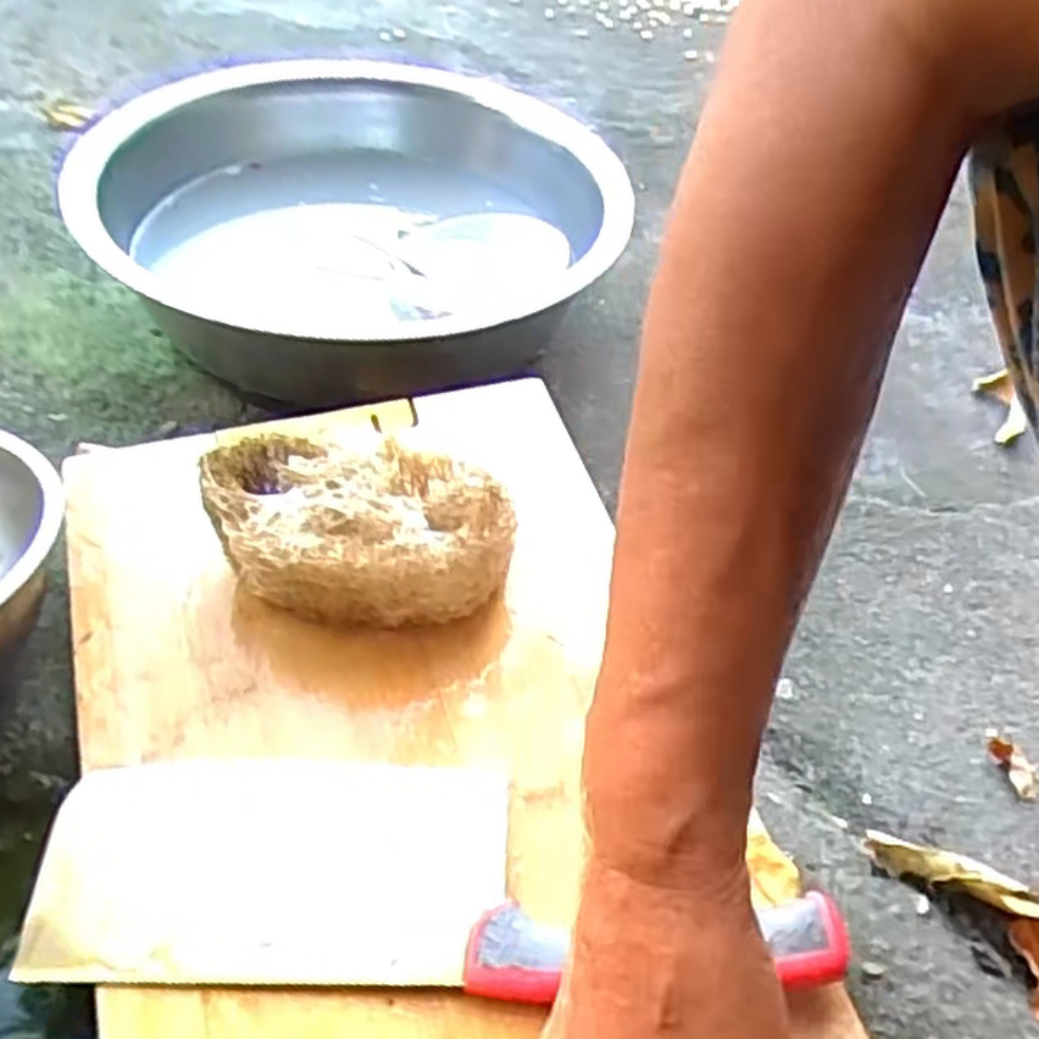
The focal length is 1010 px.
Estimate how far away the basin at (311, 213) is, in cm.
70.7
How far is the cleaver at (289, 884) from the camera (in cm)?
38.8
